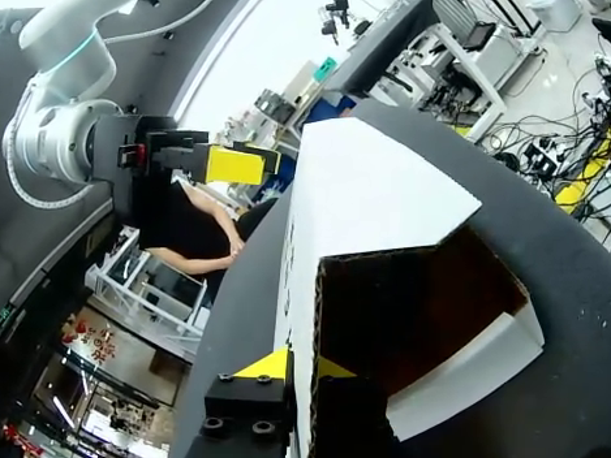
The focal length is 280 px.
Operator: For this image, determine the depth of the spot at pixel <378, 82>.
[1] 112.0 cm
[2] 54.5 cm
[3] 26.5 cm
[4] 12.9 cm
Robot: 1
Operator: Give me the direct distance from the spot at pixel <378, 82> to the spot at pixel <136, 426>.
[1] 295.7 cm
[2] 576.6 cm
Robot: 2
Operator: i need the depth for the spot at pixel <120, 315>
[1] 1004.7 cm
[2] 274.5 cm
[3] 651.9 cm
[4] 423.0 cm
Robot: 2
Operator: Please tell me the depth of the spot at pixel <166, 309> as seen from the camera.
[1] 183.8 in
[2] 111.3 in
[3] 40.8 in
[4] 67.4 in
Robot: 2
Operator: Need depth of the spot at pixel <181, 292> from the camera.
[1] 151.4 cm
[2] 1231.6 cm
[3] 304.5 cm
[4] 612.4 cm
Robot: 3
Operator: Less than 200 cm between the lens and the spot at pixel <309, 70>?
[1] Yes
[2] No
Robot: 2
